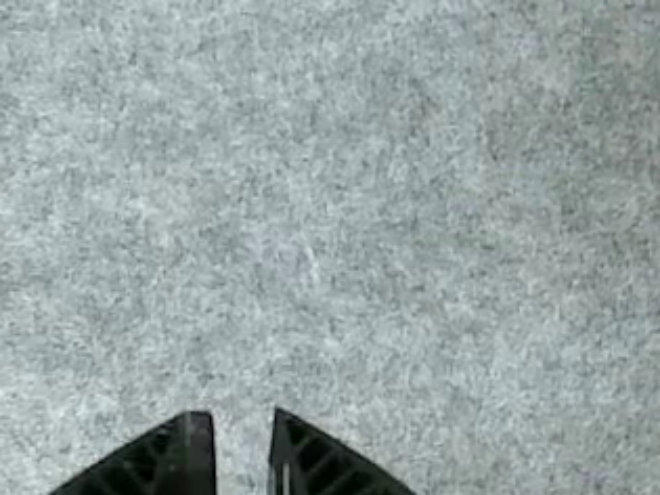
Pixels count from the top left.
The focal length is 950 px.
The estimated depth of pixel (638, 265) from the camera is 24.9 centimeters.
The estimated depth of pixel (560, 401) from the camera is 25.0 centimeters.
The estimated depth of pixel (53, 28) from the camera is 24.1 centimeters.
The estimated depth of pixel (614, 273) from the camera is 24.9 centimeters.
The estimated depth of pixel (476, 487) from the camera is 25.1 centimeters.
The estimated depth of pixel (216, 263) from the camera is 24.6 centimeters.
